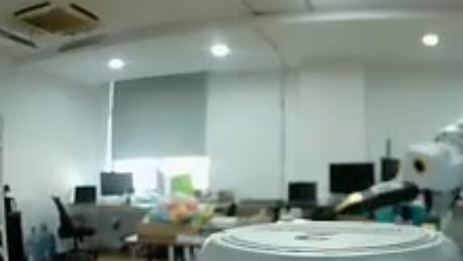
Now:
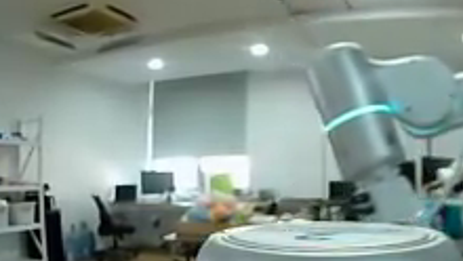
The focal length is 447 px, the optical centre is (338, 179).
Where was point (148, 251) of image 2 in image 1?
[108, 253]
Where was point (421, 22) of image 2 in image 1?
[383, 23]
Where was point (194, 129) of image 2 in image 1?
[153, 130]
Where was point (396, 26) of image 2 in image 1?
[357, 27]
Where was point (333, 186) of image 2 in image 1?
[293, 187]
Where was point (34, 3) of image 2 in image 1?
out of view
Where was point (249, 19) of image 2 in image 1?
[211, 20]
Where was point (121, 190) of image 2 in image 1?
[80, 191]
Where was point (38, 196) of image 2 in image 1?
out of view
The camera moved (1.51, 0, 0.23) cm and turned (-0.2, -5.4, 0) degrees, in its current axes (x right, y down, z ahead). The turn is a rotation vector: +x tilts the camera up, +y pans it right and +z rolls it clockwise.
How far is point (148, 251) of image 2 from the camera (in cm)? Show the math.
Same point in image 1: (108, 253)
Lens distortion: too large to triangulate
Depth by eye: about 550.1 cm
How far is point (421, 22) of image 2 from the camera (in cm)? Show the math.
Same point in image 1: (383, 23)
Lens distortion: too large to triangulate
Depth by eye: about 413.7 cm
